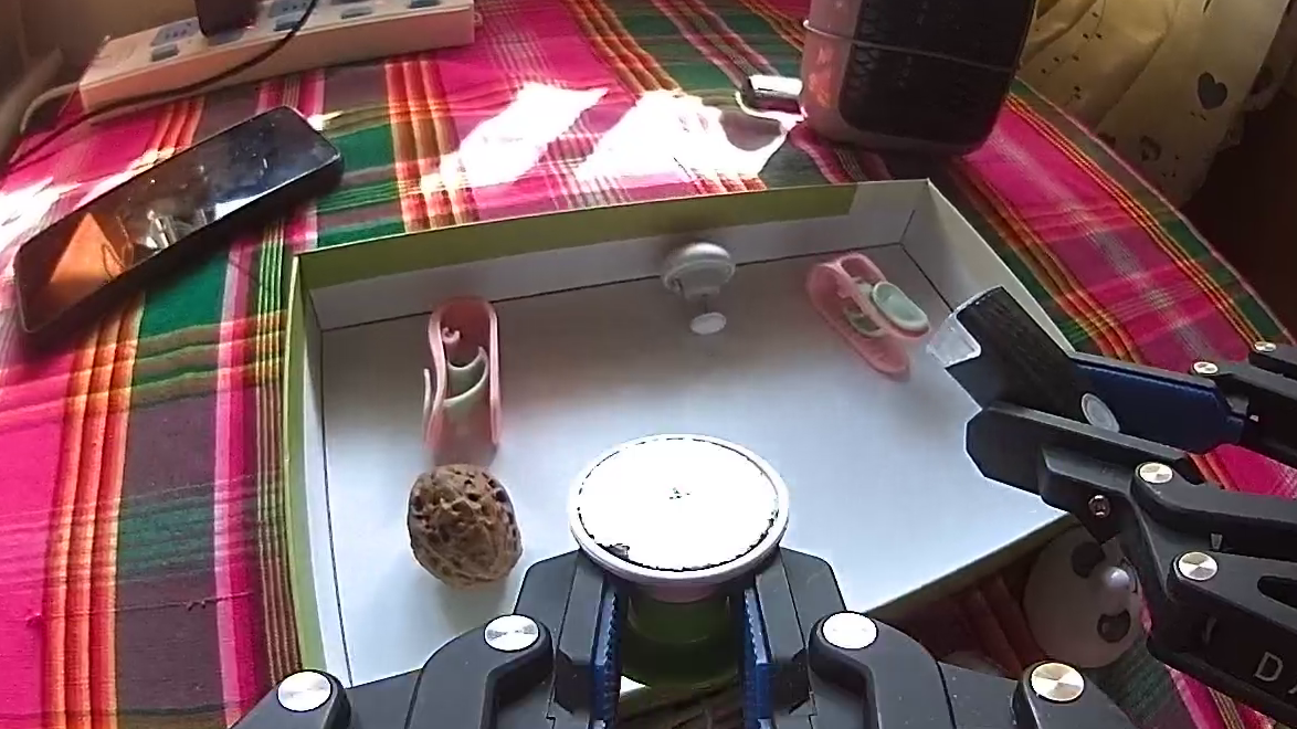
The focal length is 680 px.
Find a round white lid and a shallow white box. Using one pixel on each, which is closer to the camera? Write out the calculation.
Round white lid: at (671, 510), depth ≈ 9.8 cm
Shallow white box: at (603, 360), depth ≈ 21.7 cm
Comparison: 9.8 < 21.7
Closer to the camera: round white lid
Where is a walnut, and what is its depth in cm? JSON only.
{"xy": [462, 525], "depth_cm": 14.4}
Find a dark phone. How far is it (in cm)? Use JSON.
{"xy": [260, 166], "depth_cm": 24.7}
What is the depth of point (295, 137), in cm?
26.3
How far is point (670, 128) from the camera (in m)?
0.322
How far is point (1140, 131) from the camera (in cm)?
73.5
